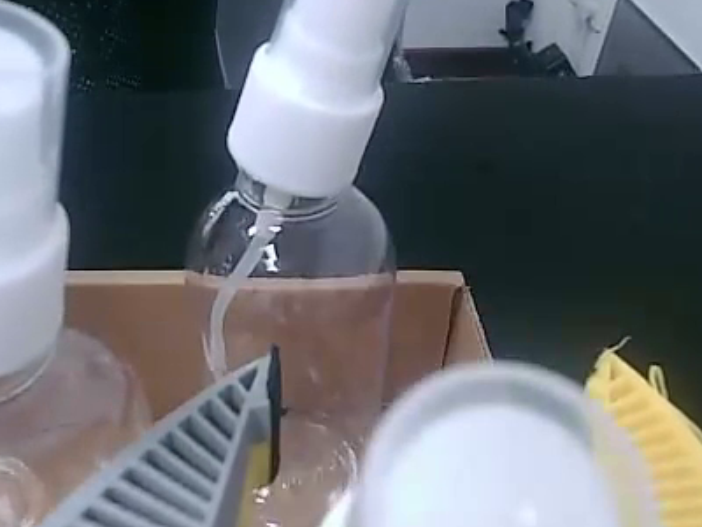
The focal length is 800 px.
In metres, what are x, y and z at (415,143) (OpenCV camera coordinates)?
(0.029, -0.055, 0.364)

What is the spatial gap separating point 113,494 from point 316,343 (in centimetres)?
6.3

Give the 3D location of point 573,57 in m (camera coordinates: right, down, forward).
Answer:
(0.425, -0.395, 1.511)

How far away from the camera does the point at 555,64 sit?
1.529m

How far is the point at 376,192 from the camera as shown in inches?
13.10

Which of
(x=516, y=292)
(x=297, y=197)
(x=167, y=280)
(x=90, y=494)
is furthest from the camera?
(x=516, y=292)

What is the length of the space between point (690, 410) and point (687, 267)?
7.3 centimetres

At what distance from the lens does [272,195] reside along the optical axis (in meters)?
0.132

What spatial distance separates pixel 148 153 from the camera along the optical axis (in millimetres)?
347

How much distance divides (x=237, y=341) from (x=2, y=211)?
72mm

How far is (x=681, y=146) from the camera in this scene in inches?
14.67

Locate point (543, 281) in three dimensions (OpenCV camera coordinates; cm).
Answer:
(7.2, 0.7, 29.6)

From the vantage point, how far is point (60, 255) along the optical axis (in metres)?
0.097

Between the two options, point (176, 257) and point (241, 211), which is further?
point (176, 257)

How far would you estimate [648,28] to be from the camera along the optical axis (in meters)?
1.241

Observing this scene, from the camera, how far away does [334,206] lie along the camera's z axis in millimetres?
137

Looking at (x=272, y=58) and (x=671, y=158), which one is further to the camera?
(x=671, y=158)

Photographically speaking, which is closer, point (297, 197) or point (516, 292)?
point (297, 197)

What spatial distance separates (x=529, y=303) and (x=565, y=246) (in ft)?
0.125

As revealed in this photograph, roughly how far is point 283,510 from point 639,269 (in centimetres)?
17.6

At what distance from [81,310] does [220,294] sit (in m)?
0.067

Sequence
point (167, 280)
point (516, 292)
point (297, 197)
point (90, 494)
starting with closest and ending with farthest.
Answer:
1. point (90, 494)
2. point (297, 197)
3. point (167, 280)
4. point (516, 292)

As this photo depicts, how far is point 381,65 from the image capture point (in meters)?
0.121
